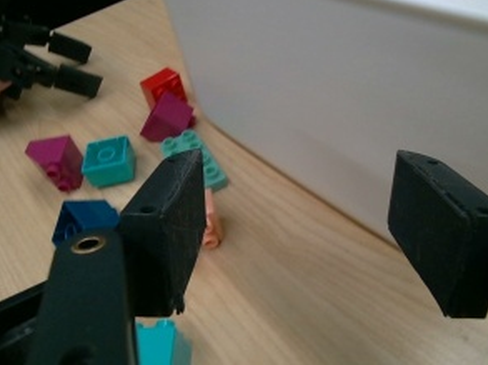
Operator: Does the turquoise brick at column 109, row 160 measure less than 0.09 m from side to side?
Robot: yep
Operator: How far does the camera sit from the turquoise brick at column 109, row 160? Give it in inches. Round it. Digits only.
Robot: 11
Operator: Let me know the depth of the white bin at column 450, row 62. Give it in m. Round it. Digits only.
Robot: 0.12
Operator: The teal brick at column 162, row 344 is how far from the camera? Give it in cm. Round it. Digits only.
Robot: 17
